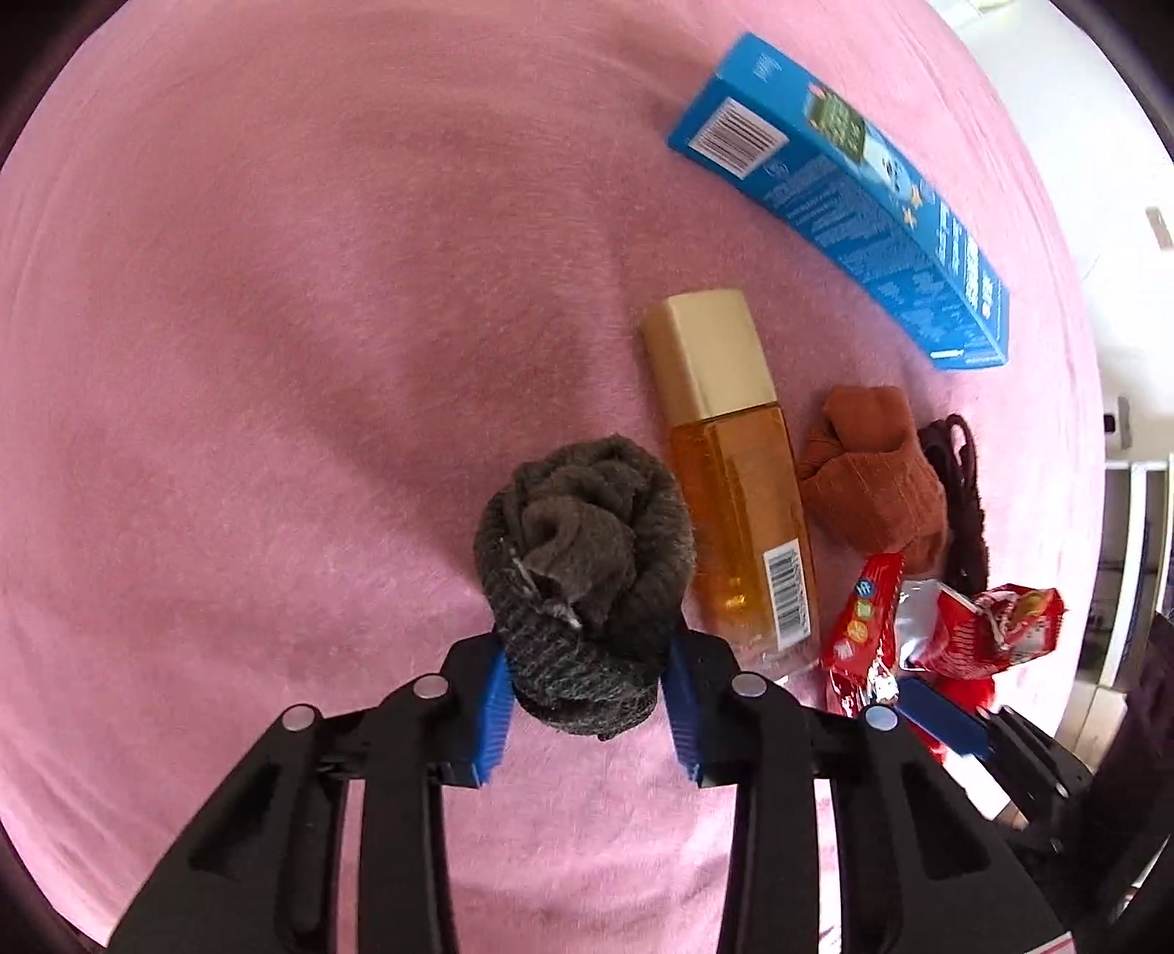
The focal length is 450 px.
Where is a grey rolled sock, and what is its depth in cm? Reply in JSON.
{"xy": [582, 579], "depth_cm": 8.5}
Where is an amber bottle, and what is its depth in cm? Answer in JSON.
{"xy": [734, 470], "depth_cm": 11.0}
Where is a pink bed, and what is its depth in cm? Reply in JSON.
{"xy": [293, 330], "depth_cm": 10.0}
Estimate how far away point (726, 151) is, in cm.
11.7
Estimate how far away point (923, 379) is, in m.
0.164
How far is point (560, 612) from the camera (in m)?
0.084
